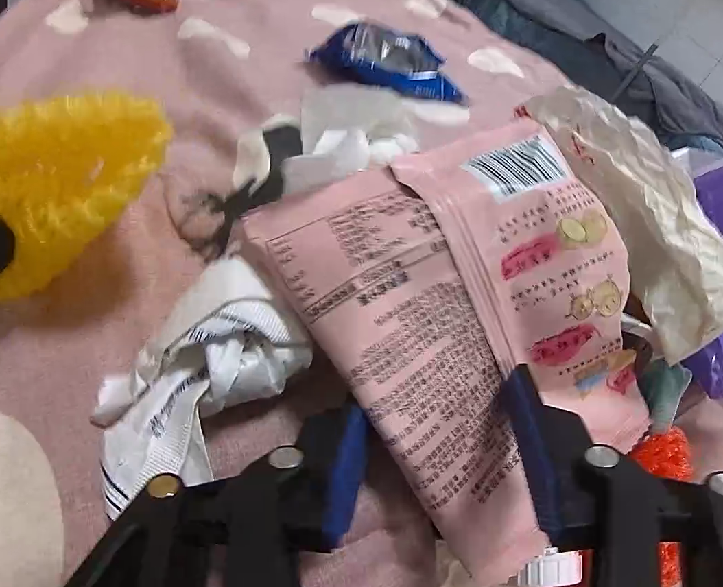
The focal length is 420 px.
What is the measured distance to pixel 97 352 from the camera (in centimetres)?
11.8

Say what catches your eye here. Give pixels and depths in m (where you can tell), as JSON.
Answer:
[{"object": "pink snack bag", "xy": [442, 299], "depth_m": 0.111}, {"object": "orange foam net", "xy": [661, 452]}, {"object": "crumpled cream bag", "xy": [654, 215], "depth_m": 0.110}]

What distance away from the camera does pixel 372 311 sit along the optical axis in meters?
0.108

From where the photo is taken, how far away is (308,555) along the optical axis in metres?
0.099

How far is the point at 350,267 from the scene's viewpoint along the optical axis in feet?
0.360

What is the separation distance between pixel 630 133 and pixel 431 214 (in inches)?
3.09

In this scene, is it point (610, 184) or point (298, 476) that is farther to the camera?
point (610, 184)

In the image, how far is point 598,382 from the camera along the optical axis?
11.5 cm

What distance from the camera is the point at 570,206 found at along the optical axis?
116mm

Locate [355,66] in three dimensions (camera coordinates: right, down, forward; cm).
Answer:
(-1.0, -15.6, 26.4)

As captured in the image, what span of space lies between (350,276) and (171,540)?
0.076 m

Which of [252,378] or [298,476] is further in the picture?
[252,378]

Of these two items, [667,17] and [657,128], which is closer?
[657,128]

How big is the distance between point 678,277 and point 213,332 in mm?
144

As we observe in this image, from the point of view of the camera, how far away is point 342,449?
0.283 feet

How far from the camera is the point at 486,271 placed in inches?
4.45

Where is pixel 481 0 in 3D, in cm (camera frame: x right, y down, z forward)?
(40.9, -113.2, 129.4)

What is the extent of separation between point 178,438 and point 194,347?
0.082 feet
